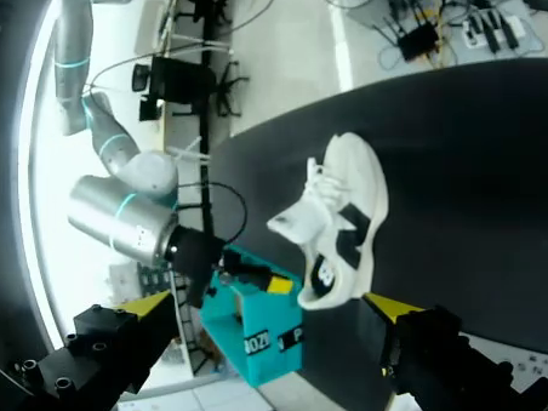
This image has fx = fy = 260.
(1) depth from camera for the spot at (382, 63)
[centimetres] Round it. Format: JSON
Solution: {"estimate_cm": 101}
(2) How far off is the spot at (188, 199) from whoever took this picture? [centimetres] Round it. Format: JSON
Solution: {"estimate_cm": 321}
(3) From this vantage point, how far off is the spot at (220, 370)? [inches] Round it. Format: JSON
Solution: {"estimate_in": 112}
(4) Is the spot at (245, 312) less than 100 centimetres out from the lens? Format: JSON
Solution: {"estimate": true}
